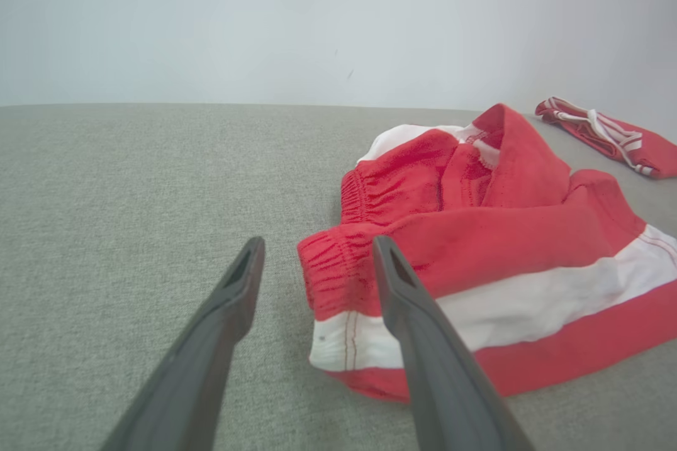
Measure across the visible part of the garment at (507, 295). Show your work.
Real size: about 17.4 cm
Opposite edges: (470, 124), (529, 391)
Apparent size = sqrt((529 - 470)^2 + (391 - 124)^2) = 273 px
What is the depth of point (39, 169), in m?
0.224
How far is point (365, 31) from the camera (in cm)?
51.5
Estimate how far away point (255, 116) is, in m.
0.331
